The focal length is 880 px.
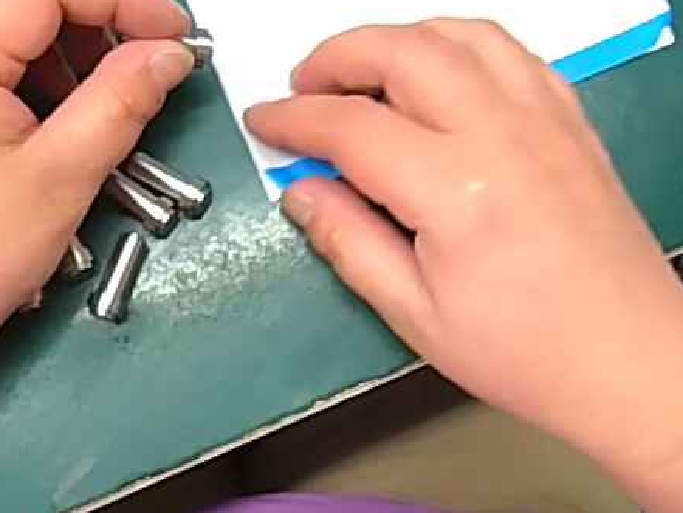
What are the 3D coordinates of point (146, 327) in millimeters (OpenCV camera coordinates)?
(-61, 22, 266)

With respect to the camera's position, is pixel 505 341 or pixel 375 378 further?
pixel 375 378

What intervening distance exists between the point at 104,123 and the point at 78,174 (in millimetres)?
16

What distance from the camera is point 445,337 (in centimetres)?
23.9

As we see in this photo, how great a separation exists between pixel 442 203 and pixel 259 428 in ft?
0.30

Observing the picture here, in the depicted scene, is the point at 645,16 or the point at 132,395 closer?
the point at 132,395

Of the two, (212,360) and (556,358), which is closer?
(556,358)

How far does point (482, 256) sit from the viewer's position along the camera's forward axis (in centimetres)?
22.5

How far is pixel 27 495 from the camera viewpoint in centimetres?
25.6

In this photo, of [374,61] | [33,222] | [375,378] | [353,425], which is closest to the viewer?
[33,222]

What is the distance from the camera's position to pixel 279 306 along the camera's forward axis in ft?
0.89

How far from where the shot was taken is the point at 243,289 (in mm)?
270

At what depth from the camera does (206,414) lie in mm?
264

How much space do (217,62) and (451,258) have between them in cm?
10.7

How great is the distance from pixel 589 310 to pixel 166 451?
0.419ft

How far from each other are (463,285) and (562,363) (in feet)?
0.10

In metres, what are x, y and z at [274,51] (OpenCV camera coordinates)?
(-0.023, -0.068, 0.287)

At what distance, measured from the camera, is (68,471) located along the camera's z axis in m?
0.26

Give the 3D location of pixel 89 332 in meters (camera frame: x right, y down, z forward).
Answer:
(-0.078, 0.023, 0.263)

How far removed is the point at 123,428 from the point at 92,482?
1.8 cm

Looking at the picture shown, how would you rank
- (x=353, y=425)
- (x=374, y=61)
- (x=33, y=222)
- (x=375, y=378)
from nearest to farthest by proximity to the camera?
1. (x=33, y=222)
2. (x=374, y=61)
3. (x=375, y=378)
4. (x=353, y=425)

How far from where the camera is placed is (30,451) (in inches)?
10.15

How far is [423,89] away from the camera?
23.6 centimetres
